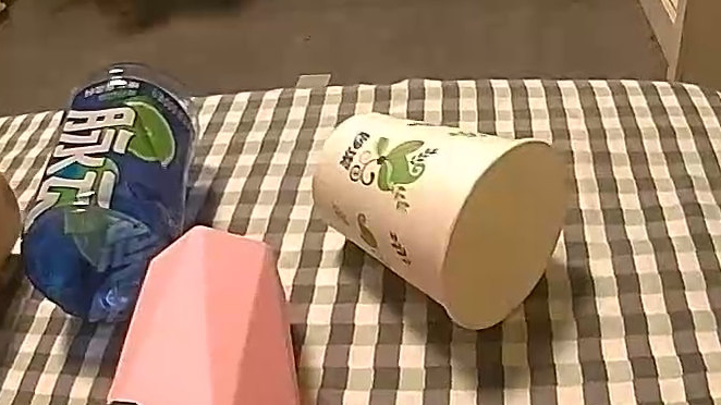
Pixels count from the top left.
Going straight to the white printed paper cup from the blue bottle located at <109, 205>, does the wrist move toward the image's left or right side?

Right

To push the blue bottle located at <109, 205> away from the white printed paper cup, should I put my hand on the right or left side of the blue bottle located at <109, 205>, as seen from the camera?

Right

